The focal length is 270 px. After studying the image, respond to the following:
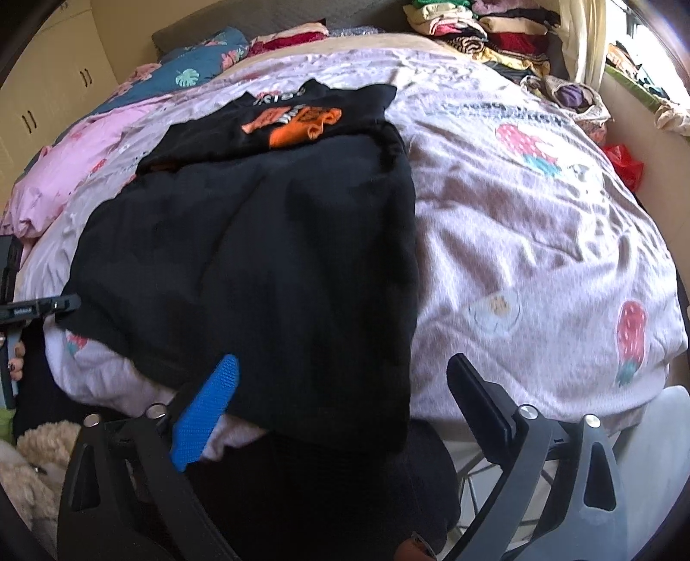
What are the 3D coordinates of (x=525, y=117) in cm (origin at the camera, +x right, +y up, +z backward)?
(26.8, 24.2, -26.0)

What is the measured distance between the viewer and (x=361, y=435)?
0.371ft

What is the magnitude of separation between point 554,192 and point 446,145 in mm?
118

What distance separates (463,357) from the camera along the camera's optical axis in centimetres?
9.8

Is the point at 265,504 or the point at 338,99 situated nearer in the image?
the point at 265,504

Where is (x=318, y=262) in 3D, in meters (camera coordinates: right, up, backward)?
(-0.015, 0.012, -0.161)

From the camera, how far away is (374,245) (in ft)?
0.516

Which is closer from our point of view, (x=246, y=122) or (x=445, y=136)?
(x=445, y=136)

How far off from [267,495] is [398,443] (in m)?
0.083

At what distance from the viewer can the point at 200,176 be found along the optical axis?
0.236 metres

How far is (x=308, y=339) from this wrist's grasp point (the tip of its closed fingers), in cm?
2.3

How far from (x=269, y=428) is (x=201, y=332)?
0.239 feet

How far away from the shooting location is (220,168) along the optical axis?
24.1 cm

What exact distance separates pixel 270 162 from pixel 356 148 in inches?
3.17

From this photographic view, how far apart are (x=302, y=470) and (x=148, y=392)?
0.123 meters

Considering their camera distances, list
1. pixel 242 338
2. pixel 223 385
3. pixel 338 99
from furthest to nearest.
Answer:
1. pixel 338 99
2. pixel 242 338
3. pixel 223 385

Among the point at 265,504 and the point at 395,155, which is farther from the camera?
the point at 395,155

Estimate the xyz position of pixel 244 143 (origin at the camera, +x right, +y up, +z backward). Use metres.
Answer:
(-0.109, 0.155, -0.251)

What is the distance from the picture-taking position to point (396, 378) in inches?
4.75

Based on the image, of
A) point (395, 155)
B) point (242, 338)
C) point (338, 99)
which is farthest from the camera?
point (338, 99)

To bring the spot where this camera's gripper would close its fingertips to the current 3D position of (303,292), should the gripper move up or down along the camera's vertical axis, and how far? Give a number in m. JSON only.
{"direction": "up", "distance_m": 0.031}

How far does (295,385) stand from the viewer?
13.0cm

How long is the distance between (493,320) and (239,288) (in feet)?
0.496

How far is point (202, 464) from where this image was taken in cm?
12.3

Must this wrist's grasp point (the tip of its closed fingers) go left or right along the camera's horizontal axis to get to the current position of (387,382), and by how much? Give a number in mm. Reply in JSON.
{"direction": "right", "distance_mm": 21}

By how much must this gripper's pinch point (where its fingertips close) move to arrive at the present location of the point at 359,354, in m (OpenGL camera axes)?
(0.007, 0.000, -0.002)

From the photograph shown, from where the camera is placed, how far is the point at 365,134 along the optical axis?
0.234 metres
